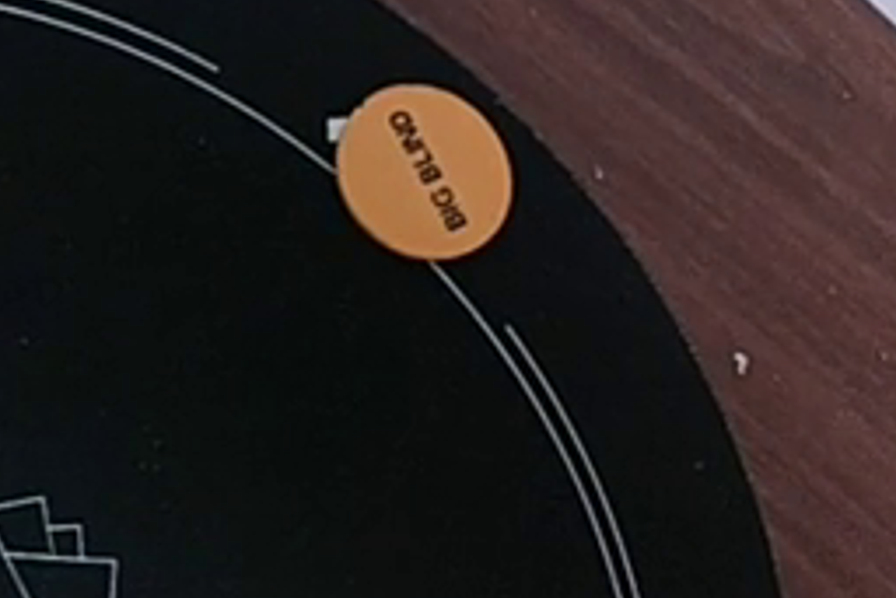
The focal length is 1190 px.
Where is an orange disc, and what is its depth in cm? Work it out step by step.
Pixel: (428, 187)
Endpoints: (360, 108), (491, 239)
Size in pixels = sqrt((491 - 360)^2 + (239 - 108)^2) = 185 px
True size ≈ 4.9 cm
Distance = focal length * true size / size in pixels = 1190 * 4.9 / 185 = 31.5 cm
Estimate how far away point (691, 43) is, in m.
0.368
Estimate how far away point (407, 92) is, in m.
0.318
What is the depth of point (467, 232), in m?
0.310
